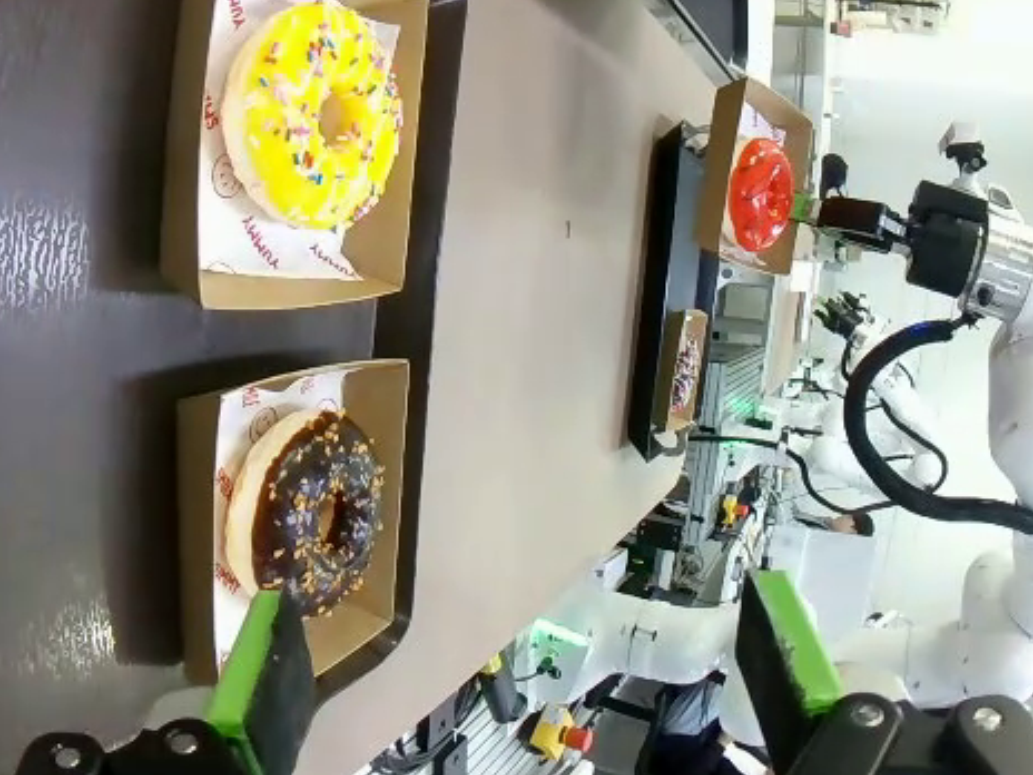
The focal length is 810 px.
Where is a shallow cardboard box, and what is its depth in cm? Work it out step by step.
Pixel: (686, 326)
Endpoints: (671, 431), (690, 310)
Apparent size = sqrt((690 - 671)^2 + (431 - 310)^2) = 122 px
Physical size: about 14.1 cm
Distance from the camera = focal length * physical size / apparent size = 810 * 14.1 / 122 = 93.6 cm
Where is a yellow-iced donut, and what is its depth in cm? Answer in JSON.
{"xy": [310, 94], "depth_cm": 28.9}
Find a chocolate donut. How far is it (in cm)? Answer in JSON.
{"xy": [306, 506], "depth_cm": 32.7}
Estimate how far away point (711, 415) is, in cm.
250.6
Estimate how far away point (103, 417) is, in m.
0.262
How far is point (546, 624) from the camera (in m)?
1.078
